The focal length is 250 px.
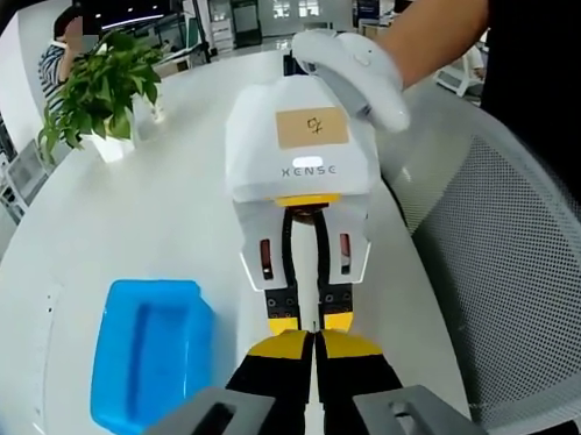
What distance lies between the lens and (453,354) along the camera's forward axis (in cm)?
17.3

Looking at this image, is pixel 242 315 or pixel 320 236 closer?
pixel 320 236

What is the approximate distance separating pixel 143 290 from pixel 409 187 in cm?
38.2

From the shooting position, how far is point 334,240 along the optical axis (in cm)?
15.2

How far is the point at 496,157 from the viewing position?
193 millimetres

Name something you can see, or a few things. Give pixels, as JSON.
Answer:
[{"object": "mesh chair", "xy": [517, 289]}]

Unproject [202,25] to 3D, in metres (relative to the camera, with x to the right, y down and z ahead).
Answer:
(-0.694, -1.414, 1.318)

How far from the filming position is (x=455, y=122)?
0.817 feet

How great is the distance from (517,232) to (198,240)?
0.38m

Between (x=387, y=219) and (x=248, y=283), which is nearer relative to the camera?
(x=248, y=283)

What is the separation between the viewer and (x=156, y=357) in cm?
20.7

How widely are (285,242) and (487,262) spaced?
0.21 m

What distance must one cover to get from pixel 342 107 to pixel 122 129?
0.58 meters

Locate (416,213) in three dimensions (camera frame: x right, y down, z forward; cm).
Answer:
(18.4, -0.6, 32.8)

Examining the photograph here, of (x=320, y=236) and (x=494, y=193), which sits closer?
(x=320, y=236)

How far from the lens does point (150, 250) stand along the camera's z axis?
0.31 metres

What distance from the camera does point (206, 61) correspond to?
69.29 inches

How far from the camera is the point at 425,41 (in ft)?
0.53
